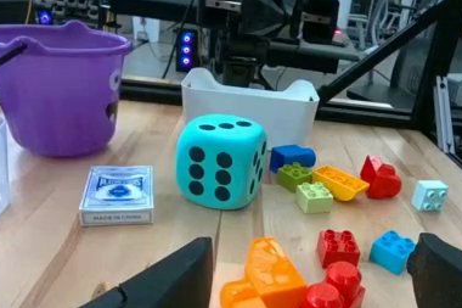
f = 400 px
### Would cropping away the left half of the photo leave the green brick seen at [313, 195] in it?
yes

### Rotate the picture so its right edge becomes the top. Is the teal die seen at [220, 147] now above or below the green brick seen at [313, 195]?
below

### From the camera's view, to catch the teal die seen at [220, 147] before it topples sideways into the small blue brick seen at [393, 246], put the support on its right or left side?
right

### If a left-to-right scan line sweeps across the photo, does it pass the gripper after or before the small blue brick seen at [393, 246]?
before

### For a loop over y counting down from height-1 in top-left-origin pixel coordinates, which is reached first, the small blue brick seen at [393, 246] or the green brick seen at [313, 195]?
the small blue brick

